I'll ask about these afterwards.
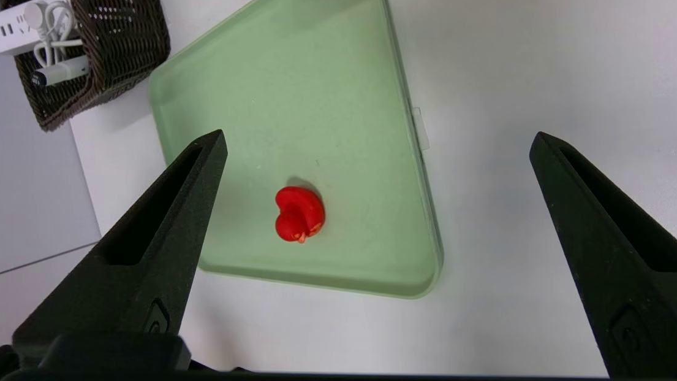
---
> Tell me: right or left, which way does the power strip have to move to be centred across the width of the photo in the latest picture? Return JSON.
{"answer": "right"}
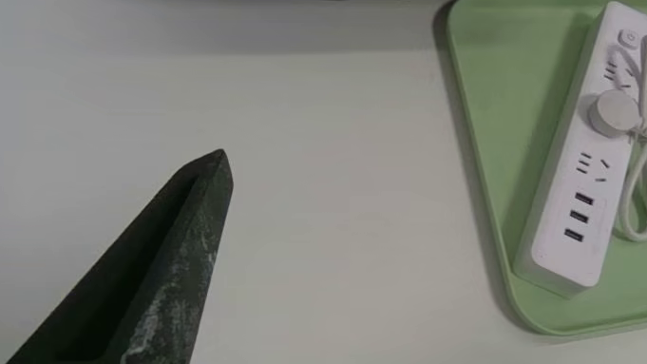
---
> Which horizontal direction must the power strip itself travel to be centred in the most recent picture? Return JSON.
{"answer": "left"}
